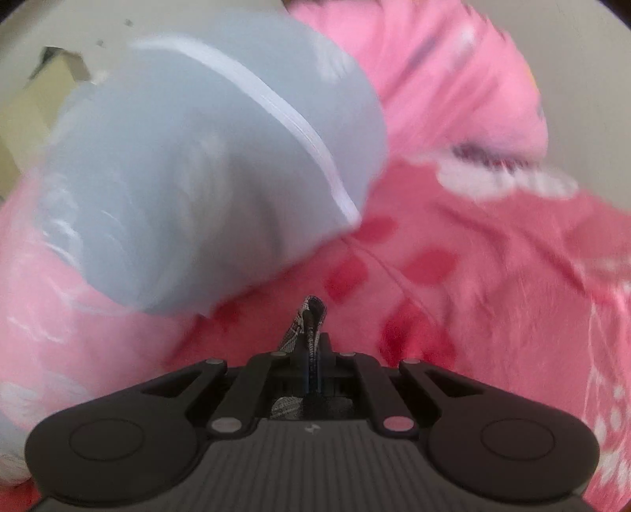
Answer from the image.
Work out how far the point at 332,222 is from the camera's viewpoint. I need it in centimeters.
Roughly 26.9 centimeters

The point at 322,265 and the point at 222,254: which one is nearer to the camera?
The point at 222,254

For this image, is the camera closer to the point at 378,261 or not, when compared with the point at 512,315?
No

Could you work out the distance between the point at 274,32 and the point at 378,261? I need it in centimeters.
Roughly 21.4 centimeters

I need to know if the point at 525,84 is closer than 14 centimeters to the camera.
No

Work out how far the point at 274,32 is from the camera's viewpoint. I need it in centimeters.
Roughly 15.9 centimeters

